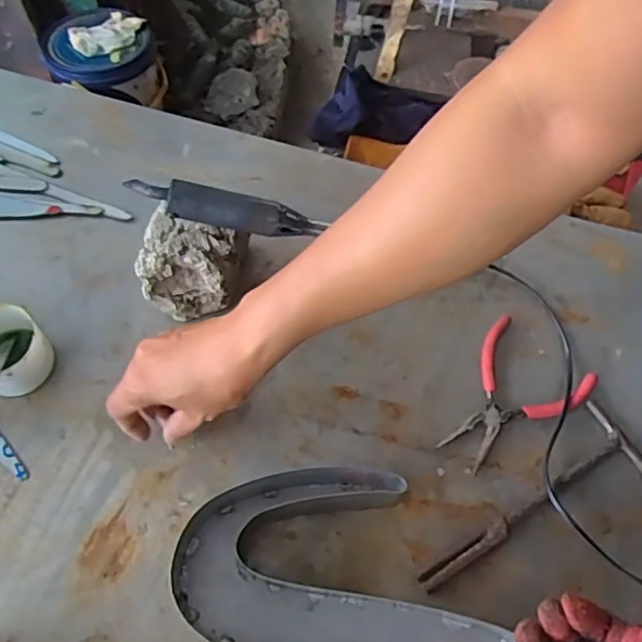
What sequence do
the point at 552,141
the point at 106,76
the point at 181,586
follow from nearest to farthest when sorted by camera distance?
the point at 552,141 < the point at 181,586 < the point at 106,76

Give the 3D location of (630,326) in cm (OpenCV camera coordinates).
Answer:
(30.1, 0.6, 59.7)

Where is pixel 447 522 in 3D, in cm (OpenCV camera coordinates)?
(10.4, 16.5, 50.5)

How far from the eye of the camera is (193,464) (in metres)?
0.52

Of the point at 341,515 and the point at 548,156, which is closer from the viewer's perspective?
the point at 548,156

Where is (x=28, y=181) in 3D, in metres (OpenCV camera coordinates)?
(-0.303, -0.144, 0.637)

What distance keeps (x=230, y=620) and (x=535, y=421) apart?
0.30 metres

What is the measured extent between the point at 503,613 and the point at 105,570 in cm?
30.8

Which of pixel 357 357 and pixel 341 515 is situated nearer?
pixel 341 515

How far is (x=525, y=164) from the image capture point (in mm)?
340

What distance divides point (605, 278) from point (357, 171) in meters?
0.28

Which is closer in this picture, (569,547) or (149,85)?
(569,547)

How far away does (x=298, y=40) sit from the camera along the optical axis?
5.886ft

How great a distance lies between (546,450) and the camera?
0.54m

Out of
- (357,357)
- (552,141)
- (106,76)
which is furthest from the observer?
(106,76)

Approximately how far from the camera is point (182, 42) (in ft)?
5.20

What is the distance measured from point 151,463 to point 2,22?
120.6 cm

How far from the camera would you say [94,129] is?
2.206 ft

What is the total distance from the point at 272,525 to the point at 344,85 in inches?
26.33

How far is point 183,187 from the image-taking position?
0.51m

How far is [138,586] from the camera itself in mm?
473

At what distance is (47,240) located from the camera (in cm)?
61.1
